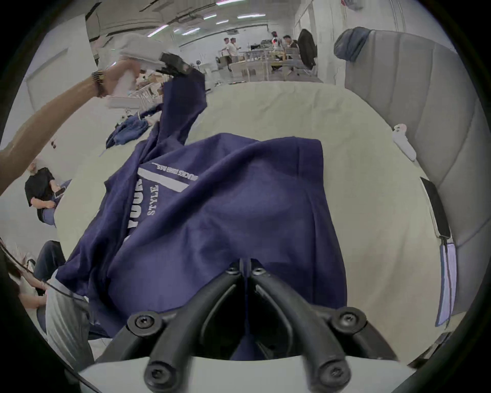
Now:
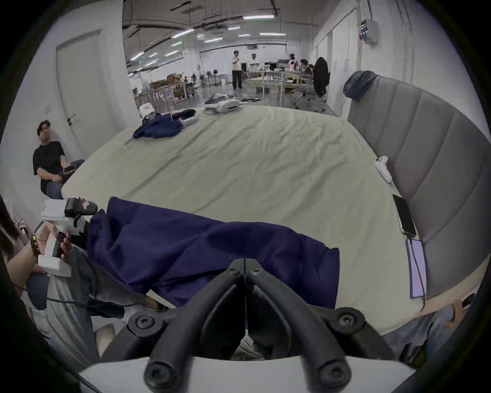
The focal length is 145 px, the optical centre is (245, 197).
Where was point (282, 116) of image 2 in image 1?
[265, 89]
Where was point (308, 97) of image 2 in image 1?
[297, 72]
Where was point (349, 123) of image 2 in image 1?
[347, 89]
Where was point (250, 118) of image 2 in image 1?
[226, 97]
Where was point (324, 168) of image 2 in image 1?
[326, 146]
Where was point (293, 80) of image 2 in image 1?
[279, 57]
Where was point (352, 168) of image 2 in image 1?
[363, 142]
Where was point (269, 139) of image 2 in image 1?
[244, 117]
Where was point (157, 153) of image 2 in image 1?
[121, 162]
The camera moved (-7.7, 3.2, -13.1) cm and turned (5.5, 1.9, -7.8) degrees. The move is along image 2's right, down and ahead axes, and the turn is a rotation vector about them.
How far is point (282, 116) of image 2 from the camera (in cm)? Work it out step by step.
Same point in image 1: (265, 89)
Lens distortion: too large to triangulate
Depth by eye ≈ 73.7 cm
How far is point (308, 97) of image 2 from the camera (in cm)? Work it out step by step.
Same point in image 1: (297, 72)
Lens distortion: too large to triangulate
Depth by eye ≈ 251.6 cm
